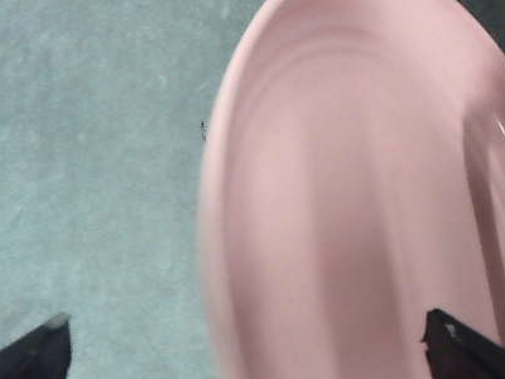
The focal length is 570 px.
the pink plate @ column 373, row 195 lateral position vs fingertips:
Right 4.2 centimeters.
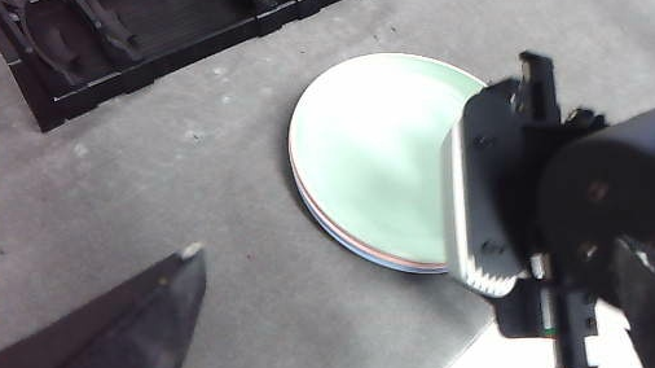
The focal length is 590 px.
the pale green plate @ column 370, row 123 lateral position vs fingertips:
Left 3.5 centimeters.
